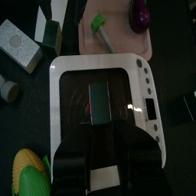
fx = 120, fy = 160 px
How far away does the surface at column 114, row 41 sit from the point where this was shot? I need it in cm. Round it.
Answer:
About 23 cm
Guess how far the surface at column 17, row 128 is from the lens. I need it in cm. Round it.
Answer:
About 18 cm
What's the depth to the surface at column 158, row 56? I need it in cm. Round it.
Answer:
About 24 cm
